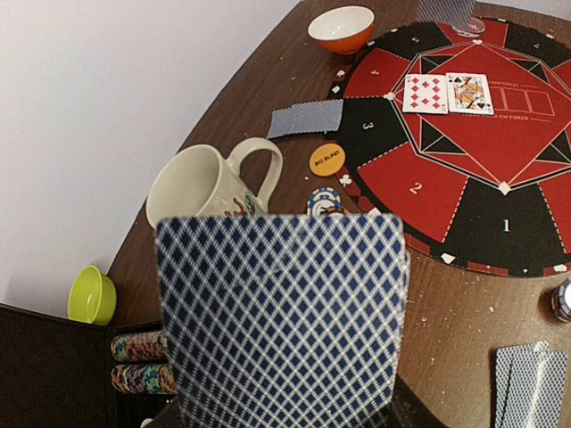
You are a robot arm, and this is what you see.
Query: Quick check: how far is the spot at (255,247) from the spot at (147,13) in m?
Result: 0.547 m
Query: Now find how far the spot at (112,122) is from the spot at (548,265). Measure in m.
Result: 0.625 m
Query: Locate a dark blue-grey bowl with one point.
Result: This image doesn't seem to have a dark blue-grey bowl in it.
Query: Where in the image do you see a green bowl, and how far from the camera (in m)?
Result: (92,295), 0.434 m
